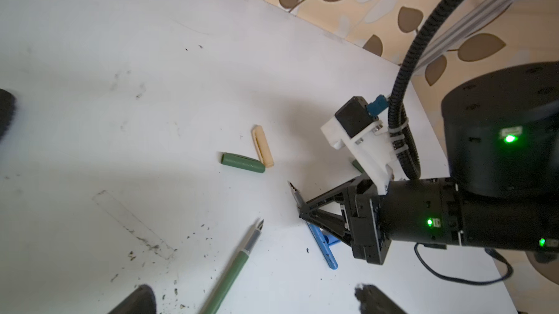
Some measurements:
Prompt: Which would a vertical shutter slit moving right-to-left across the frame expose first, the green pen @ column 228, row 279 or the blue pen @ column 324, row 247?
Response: The blue pen.

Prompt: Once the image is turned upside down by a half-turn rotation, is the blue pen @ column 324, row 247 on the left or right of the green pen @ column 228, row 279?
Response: Left.

